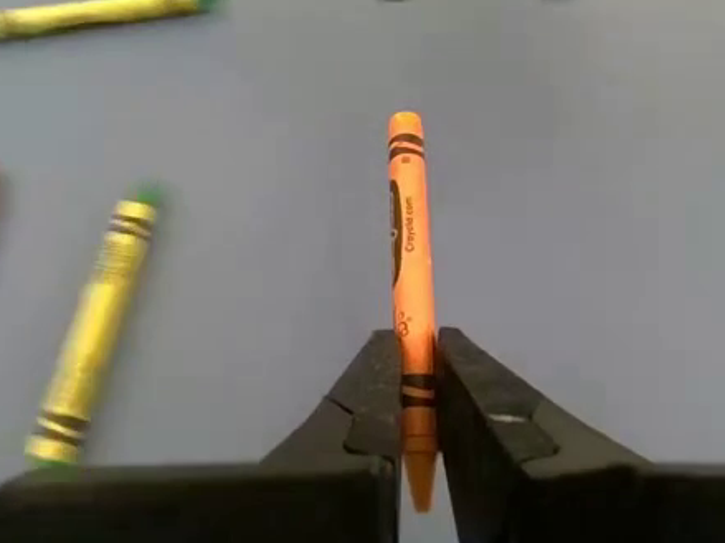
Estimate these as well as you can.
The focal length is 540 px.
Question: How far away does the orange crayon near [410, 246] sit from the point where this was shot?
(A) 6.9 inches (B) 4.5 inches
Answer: B

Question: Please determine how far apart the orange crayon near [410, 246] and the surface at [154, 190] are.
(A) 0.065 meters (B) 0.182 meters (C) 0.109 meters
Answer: C

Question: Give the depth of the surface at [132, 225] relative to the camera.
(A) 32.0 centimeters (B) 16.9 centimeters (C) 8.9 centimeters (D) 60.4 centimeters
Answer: B

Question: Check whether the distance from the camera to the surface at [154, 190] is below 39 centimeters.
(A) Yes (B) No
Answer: A

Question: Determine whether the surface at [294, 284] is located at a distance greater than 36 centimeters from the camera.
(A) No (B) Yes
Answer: A

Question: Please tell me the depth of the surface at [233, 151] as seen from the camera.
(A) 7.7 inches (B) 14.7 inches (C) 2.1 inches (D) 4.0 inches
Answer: A

